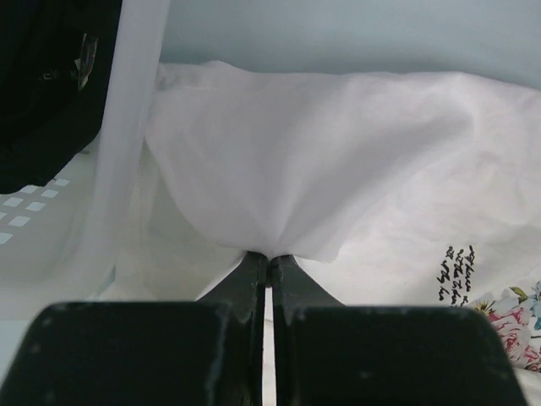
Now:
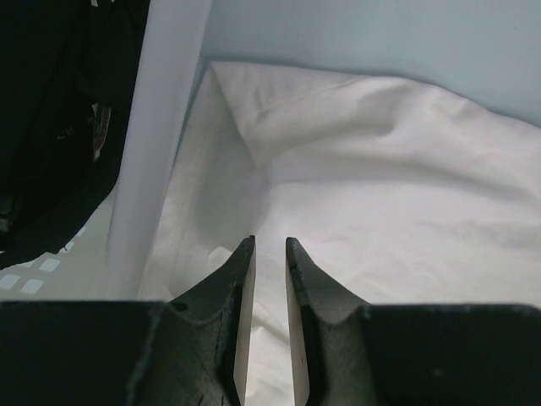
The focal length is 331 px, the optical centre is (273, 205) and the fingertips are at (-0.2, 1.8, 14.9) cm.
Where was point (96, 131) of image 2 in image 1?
[83, 64]
